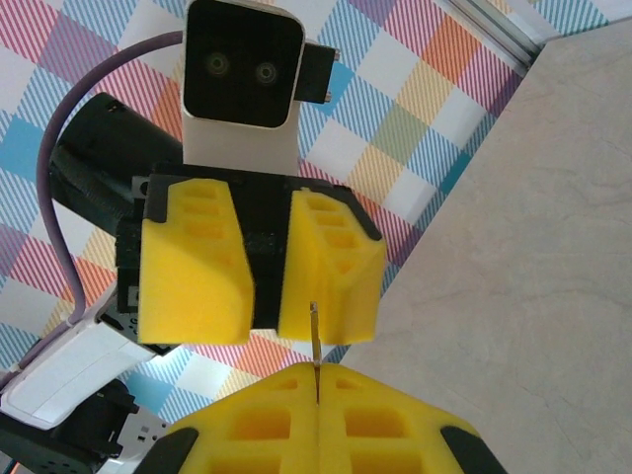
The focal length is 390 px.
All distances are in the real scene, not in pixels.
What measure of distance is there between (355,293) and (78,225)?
0.690m

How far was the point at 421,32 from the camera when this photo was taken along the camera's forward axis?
2.245ft

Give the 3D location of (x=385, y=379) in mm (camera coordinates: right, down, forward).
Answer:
(118, 224, 614)

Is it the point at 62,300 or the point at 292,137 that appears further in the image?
the point at 62,300

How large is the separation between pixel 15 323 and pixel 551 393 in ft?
2.707

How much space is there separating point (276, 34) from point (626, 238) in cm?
41.8

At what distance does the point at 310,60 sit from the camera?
154 mm

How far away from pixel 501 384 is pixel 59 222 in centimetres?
70.1

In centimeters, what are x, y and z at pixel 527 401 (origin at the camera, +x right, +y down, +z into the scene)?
(22.4, 16.9, 39.7)

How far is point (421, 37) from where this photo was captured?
0.687m

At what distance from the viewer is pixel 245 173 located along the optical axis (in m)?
0.158

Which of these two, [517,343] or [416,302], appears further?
[416,302]

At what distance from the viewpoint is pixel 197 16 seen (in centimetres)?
13.8

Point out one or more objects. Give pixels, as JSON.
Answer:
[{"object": "key", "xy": [315, 339]}]

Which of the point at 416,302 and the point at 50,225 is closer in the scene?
the point at 50,225

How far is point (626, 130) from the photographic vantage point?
44.6cm

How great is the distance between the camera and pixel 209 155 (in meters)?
0.165

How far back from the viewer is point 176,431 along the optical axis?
0.063 meters
